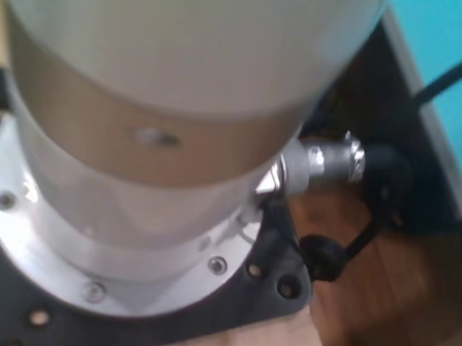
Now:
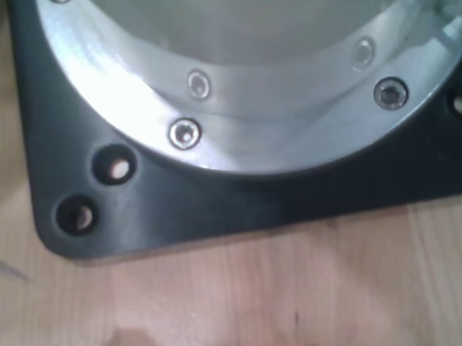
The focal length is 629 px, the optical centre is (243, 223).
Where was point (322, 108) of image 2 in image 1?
[179, 275]
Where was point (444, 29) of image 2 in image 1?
[243, 229]
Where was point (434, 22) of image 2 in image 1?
[237, 226]
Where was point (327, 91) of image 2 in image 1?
[182, 265]
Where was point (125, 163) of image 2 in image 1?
[47, 315]
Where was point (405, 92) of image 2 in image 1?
[225, 264]
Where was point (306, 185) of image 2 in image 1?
[168, 321]
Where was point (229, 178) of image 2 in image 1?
[122, 320]
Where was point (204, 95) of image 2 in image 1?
[108, 268]
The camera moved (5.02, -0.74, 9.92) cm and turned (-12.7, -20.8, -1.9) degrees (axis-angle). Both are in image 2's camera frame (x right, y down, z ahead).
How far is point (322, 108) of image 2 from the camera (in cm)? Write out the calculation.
In image 1: (179, 275)
Lens distortion: small
Without the rotation = (179, 275) rotated by (12.7, 20.8, 1.9) degrees = (413, 134)
Parallax in x = 413 - 322 = 91 px
Pixels from centre = 413 - 243 = 170 px
Depth = (focal length * move right - pixels from centre * move ahead) / parallax = (629 * 5.02 - 170 * 9.92) / 91 = (3157.58 - 1686.4) / 91 = 1471.18 / 91 = 16.2 cm
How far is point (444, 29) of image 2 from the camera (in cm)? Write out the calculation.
In image 1: (243, 229)
Lens distortion: small
Without the rotation = (243, 229) rotated by (12.7, 20.8, 1.9) degrees = (488, 85)
Parallax in y = 85 - 29 = 56 px
Pixels from centre = 85 - 223 = -138 px
Depth = (focal length * move down - pixels from centre * move ahead) / parallax = (629 * (-0.74) - (-138) * 9.92) / 56 = (-465.46 - (-1368.96)) / 56 = 903.5 / 56 = 16.1 cm
